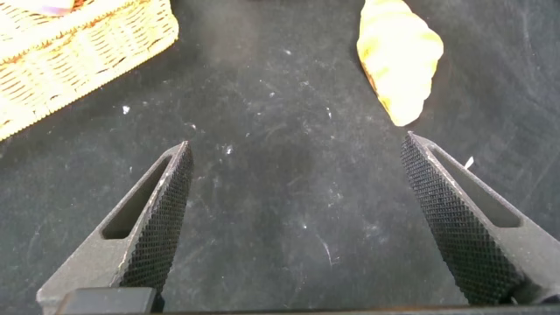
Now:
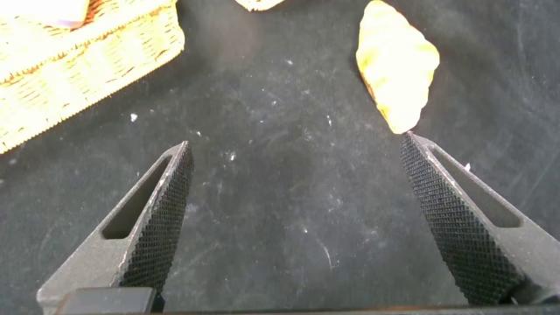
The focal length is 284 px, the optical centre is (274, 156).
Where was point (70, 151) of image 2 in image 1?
[59, 145]
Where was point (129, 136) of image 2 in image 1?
[121, 129]
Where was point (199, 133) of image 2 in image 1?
[194, 126]
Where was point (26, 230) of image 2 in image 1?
[14, 228]
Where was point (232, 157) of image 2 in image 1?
[228, 151]
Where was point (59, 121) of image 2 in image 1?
[48, 113]
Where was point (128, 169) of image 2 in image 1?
[120, 163]
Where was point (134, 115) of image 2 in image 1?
[126, 108]
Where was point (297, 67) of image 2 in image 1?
[296, 58]
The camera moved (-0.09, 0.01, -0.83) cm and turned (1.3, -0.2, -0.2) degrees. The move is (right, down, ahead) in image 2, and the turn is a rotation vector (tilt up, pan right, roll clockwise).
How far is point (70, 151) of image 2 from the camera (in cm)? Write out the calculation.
Match in image 1: (59, 145)
Lens distortion: small
Corrected for the turn = (59, 145) rotated by (-1.3, 0.2, 0.2) degrees = (61, 151)
Disparity in x = 61 - 70 = -9 px, too small to triangulate
Estimated depth ~ 22.3 cm
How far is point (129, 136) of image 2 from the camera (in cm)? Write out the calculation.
Match in image 1: (121, 129)
Lens distortion: small
Corrected for the turn = (121, 129) rotated by (-1.3, 0.2, 0.2) degrees = (123, 135)
Disparity in x = 123 - 129 = -6 px, too small to triangulate
Estimated depth ~ 23.6 cm
